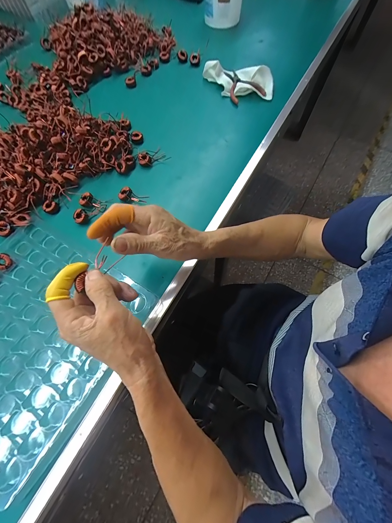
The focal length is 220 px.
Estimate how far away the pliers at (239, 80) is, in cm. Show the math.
Edges: (225, 70), (236, 105)
Physical span parallel to the image plane ≈ 9.1 cm
Span in pixels = √((236 − 225)² + (105 − 70)²) = 37 px
Distance = focal length × physical span / span in pixels = 220 × 9.1 / 37 = 54.1 cm
